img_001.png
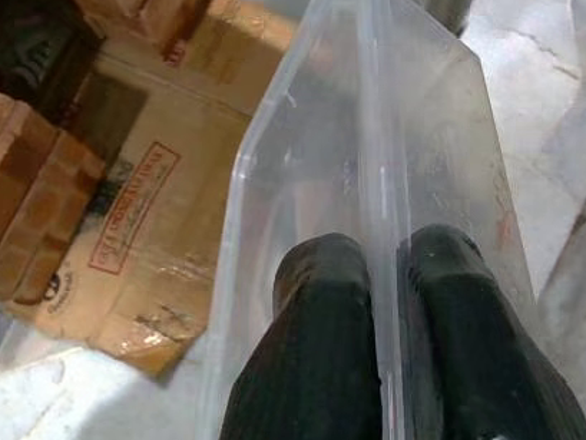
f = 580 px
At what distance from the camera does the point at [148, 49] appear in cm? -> 75.6 centimeters
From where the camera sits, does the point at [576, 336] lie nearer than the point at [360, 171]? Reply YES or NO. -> NO
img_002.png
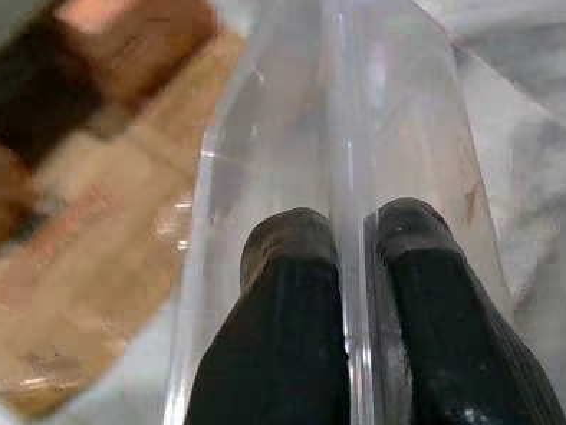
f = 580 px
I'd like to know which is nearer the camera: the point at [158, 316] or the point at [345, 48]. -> The point at [345, 48]
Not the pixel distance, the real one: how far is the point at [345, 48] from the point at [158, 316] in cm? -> 65.6 centimeters
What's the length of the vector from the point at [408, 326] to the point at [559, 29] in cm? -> 100.4 centimeters
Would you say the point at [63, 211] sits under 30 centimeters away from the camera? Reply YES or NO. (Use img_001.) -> NO
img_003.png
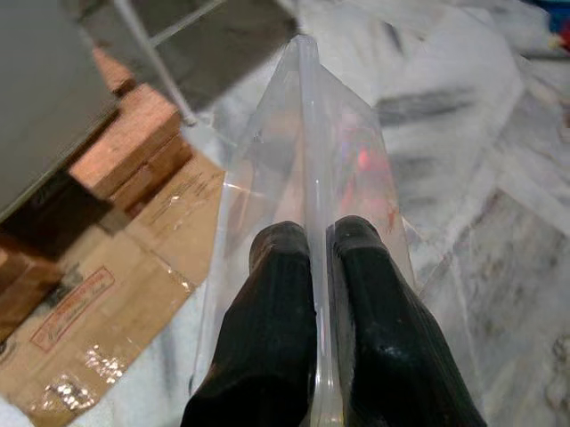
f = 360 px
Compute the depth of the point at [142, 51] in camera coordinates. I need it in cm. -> 67.7 centimeters
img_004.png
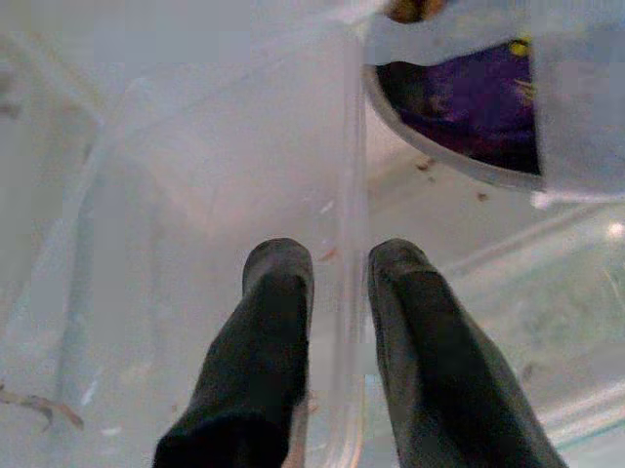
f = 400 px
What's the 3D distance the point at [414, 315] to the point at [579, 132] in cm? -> 10.6 centimeters
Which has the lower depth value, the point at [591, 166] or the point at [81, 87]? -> The point at [591, 166]
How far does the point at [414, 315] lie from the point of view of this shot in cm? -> 6.5 centimeters
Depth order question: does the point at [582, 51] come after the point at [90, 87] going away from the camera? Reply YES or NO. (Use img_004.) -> NO
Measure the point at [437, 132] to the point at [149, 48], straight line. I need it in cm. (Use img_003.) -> 69.8 centimeters
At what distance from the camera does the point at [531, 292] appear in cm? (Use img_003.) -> 84.1 centimeters
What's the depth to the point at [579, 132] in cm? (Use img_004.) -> 12.9 centimeters
